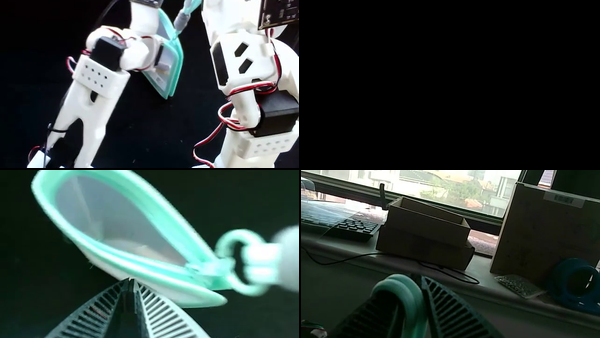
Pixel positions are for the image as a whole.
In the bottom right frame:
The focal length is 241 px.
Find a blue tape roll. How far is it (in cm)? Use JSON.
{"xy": [576, 283], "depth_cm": 49.1}
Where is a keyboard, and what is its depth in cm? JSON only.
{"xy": [345, 227], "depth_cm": 54.1}
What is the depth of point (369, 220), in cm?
65.6
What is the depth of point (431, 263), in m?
0.502
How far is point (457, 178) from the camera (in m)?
0.893
